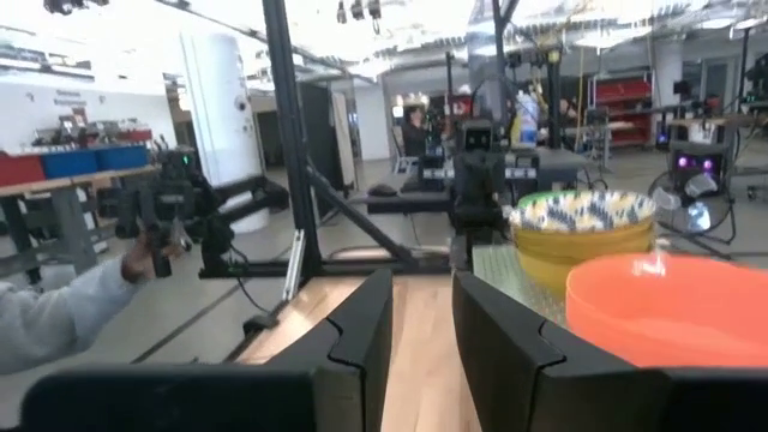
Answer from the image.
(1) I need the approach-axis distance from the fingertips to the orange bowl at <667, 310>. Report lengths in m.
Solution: 0.117 m
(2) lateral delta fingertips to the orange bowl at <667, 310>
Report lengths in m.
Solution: 0.173 m right
